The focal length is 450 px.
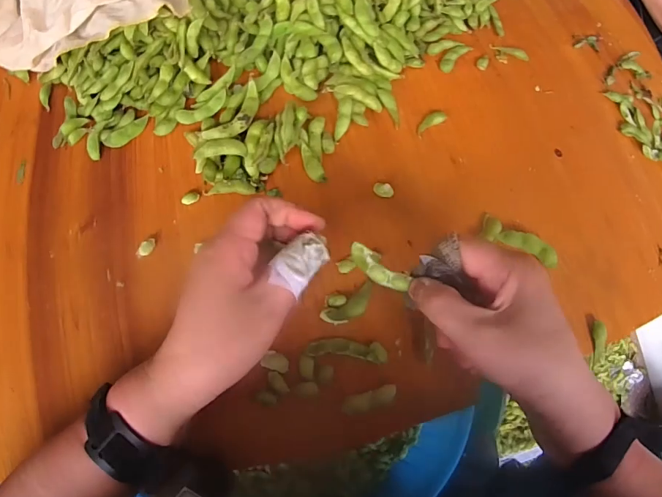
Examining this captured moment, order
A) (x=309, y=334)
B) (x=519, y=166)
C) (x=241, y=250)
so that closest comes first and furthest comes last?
(x=241, y=250) → (x=309, y=334) → (x=519, y=166)

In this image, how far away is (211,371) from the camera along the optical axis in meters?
0.233

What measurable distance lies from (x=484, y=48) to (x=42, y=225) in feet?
1.537

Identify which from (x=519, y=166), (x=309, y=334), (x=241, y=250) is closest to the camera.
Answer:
(x=241, y=250)

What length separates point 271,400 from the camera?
0.976 feet

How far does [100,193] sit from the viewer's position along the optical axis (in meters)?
0.342

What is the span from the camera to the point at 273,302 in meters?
0.243

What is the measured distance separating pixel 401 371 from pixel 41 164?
35.1cm

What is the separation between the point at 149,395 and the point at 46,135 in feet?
0.901

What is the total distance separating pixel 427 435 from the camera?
486 millimetres

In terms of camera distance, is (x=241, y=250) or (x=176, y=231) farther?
(x=176, y=231)

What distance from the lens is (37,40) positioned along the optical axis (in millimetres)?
320

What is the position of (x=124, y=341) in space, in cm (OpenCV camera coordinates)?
(-15.3, 7.2, 30.6)

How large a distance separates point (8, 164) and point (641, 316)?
0.611m

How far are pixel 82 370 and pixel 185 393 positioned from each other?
0.122 meters

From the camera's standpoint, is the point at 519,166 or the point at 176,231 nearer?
the point at 176,231

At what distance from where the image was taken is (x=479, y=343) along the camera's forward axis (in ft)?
0.744

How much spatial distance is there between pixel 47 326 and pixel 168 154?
0.176 meters

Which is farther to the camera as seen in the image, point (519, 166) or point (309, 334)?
point (519, 166)

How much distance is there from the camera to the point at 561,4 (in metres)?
0.486

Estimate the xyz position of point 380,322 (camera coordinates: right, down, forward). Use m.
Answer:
(0.036, 0.054, 0.326)

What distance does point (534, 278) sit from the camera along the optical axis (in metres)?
0.238

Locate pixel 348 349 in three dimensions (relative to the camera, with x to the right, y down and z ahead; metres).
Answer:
(0.012, 0.072, 0.317)
